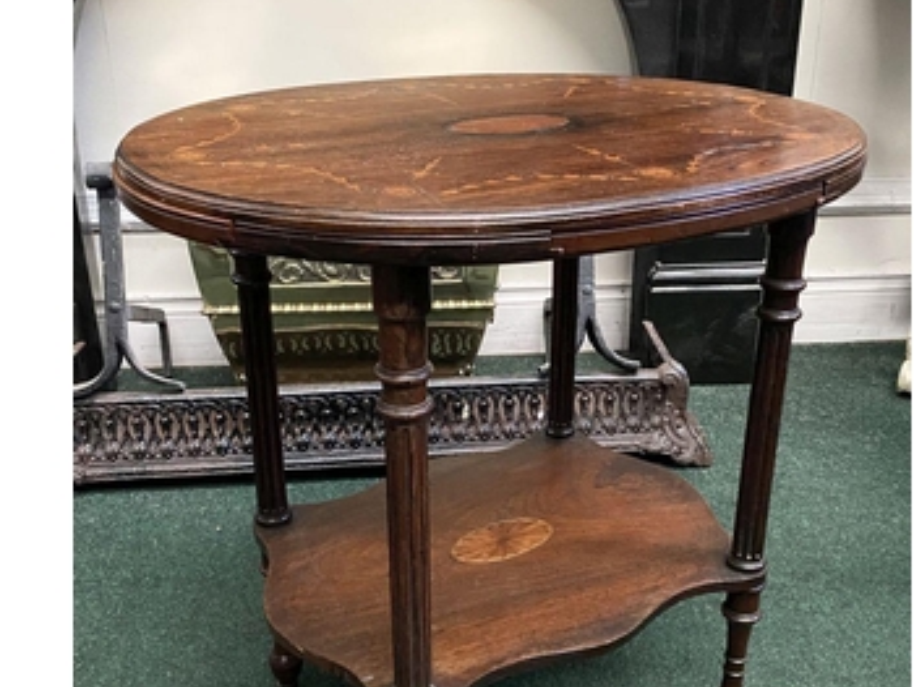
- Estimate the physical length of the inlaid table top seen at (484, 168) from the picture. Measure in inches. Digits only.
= 24.8
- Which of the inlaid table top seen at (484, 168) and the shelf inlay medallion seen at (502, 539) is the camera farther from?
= shelf inlay medallion
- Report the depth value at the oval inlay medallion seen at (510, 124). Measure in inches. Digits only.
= 53.8
